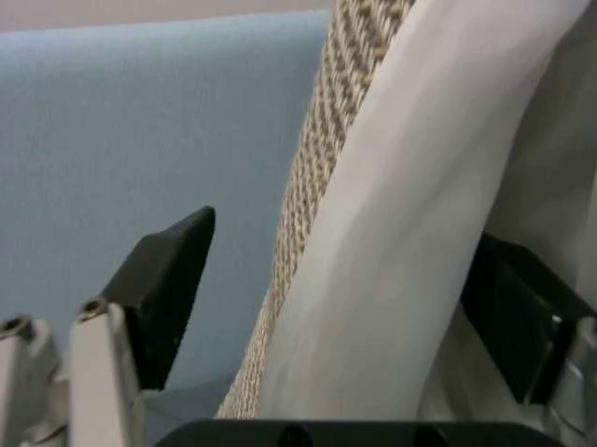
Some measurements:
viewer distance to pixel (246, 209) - 408 mm
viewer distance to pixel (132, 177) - 369 mm
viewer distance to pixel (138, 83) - 348 mm
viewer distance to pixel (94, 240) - 377 mm
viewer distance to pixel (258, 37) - 369 mm
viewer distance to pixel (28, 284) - 372 mm
